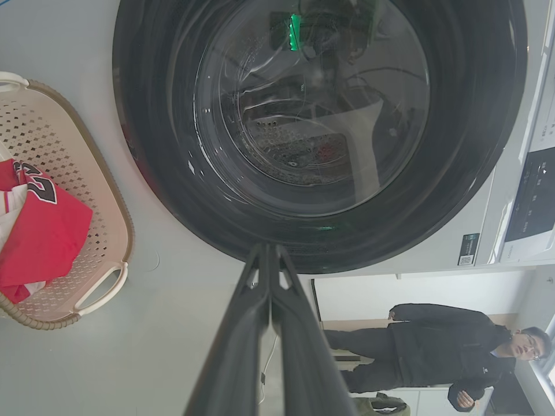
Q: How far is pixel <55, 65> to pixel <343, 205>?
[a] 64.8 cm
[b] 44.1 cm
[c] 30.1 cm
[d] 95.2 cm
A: b
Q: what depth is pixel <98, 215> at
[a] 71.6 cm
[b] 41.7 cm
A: b
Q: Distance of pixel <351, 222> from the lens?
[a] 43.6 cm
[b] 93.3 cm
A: a
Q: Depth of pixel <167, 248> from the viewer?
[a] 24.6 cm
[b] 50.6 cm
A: b
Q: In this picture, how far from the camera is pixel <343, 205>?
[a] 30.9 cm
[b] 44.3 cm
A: b
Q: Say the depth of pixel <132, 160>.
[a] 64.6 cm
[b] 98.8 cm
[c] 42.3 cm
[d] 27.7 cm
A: c
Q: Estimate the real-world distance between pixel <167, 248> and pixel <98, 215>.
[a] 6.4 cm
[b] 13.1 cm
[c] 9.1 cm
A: b
